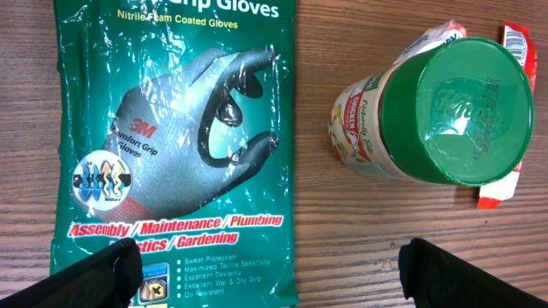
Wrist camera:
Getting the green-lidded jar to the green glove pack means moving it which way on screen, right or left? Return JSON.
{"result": "left"}

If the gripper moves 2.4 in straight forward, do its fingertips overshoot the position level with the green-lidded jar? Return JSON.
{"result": true}

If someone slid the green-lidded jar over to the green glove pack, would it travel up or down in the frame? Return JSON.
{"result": "up"}

